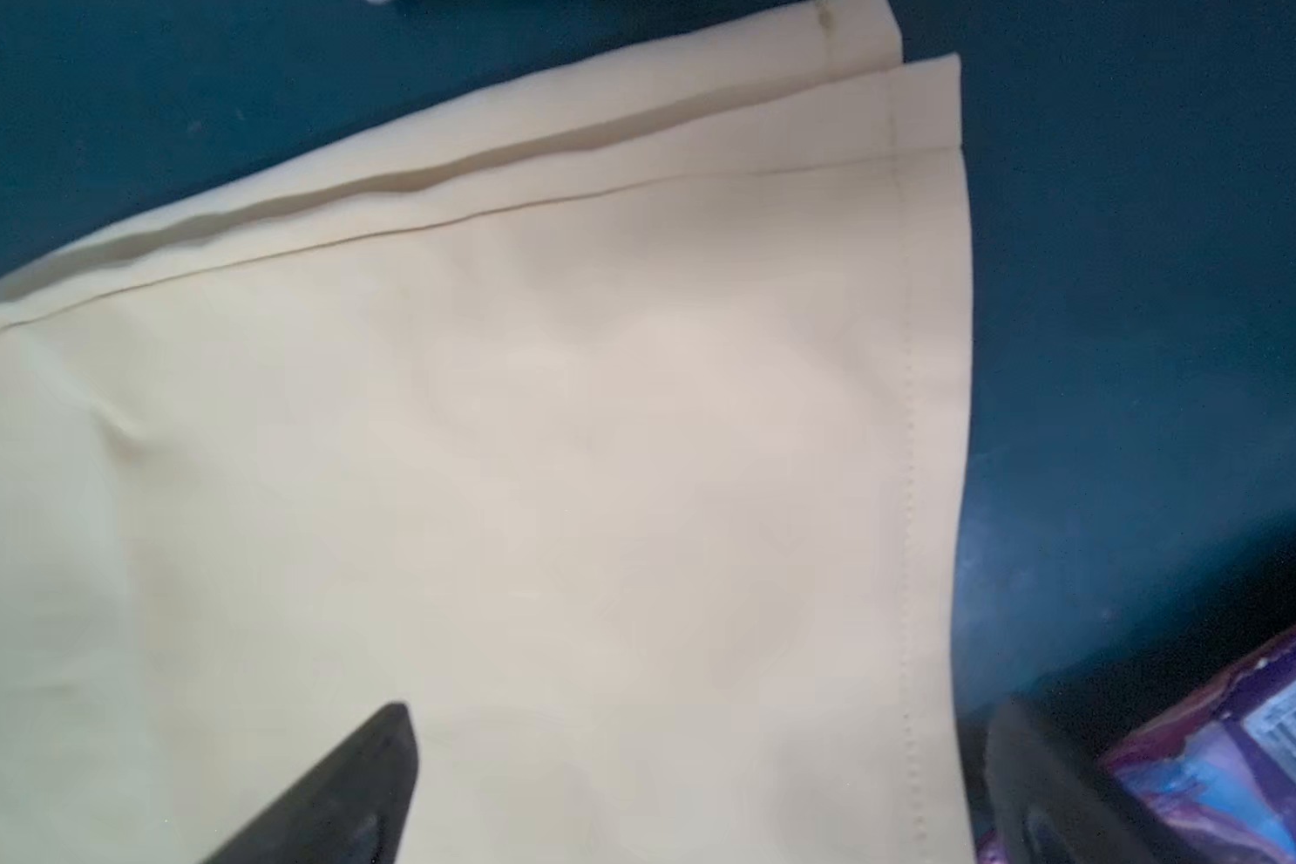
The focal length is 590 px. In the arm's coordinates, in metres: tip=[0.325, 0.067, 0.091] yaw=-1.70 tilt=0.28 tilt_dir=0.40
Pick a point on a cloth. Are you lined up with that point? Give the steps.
Cloth: pixel (486, 424)
Spot straight below the gripper: (727, 528)
Gap right in the picture ≈ -0.069 m
Gap up in the picture ≈ 0.027 m
Picture right, in the arm's axes = (cos(yaw), sin(yaw)) = (cos(-1.70), sin(-1.70)) = (-0.129, -0.992)
Picture up, in the arm's axes = (-sin(yaw), cos(yaw)) = (0.992, -0.129)
Move = gap right × picture right + gap up × picture up = -0.069 × (-0.129, -0.992) + 0.027 × (0.992, -0.129) = (0.036, 0.065) m
Goal = tip + move = (0.325, 0.067) + (0.036, 0.065) = (0.361, 0.132) m
Length of the move = √(0.036² + 0.065²) = 0.074 m
Lined up (within 0.02 m)? 0.074 ≥ 0.02, so no
